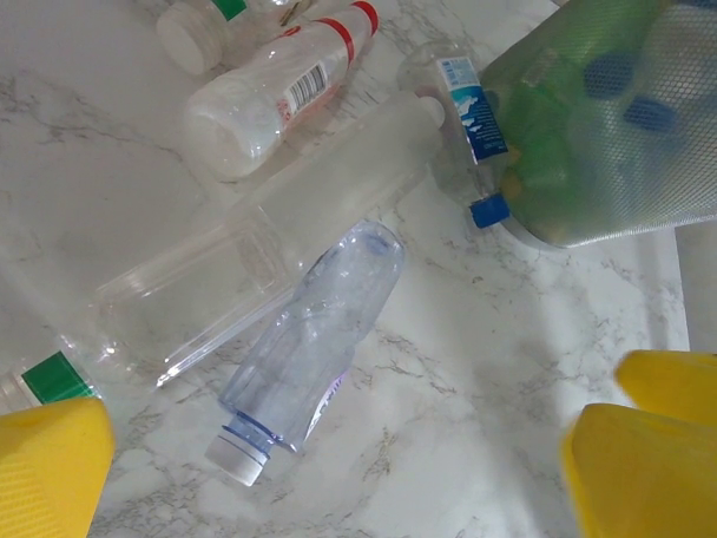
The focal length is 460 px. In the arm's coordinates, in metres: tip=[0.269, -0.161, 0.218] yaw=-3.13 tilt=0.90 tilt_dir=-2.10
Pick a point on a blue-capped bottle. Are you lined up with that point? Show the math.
Blue-capped bottle: pixel (469, 118)
Spot straight below the gripper: (148, 395)
Offset right in the image ≈ 0.218 m
Offset up in the image ≈ 0.222 m
Image right, in the arm's axes = (cos(yaw), sin(yaw)) = (cos(-3.13), sin(-3.13)) = (-1.000, -0.012)
Image up, in the arm's axes = (-sin(yaw), cos(yaw)) = (0.012, -1.000)
Move = offset right × image right + offset up × image up = 0.218 × (-1.000, -0.012) + 0.222 × (0.012, -1.000) = (-0.215, -0.225) m
Goal = tip + move = (0.269, -0.161) + (-0.215, -0.225) = (0.054, -0.386) m
Distance to move = √((-0.215)² + (-0.225)²) = 0.311 m
Lined up (within 0.02 m)? 0.311 ≥ 0.02, so no
